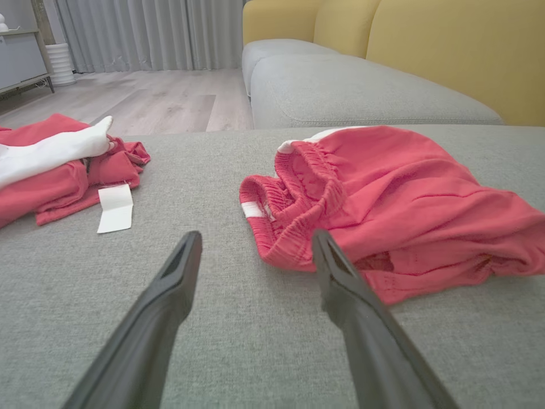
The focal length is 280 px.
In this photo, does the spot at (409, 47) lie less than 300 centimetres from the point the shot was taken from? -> Yes.
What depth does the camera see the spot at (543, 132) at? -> Around 44.0 centimetres.
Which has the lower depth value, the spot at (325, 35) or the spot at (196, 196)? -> The spot at (196, 196).
